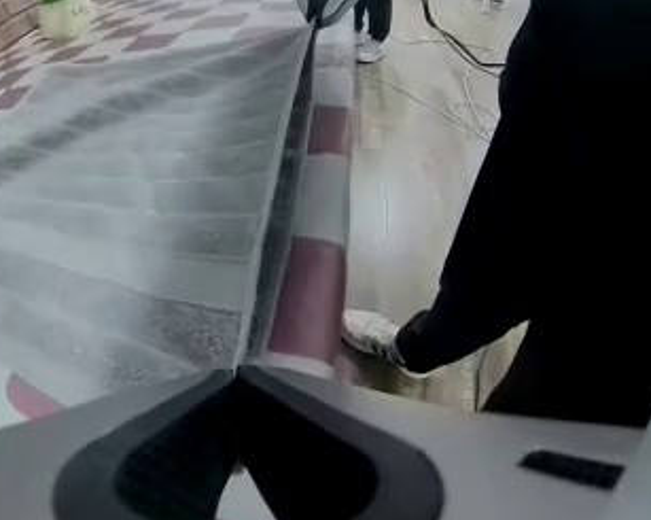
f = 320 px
the depth at the point at (160,230)?
Answer: Roughly 16.0 cm
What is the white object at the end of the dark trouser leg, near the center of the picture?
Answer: It is a white shoe with dark stripes.
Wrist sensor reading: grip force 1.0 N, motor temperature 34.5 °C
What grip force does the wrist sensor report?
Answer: The wrist sensor reports a grip force of 1.0 N.
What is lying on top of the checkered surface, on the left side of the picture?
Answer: A see-through sheet
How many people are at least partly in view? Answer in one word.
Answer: Two
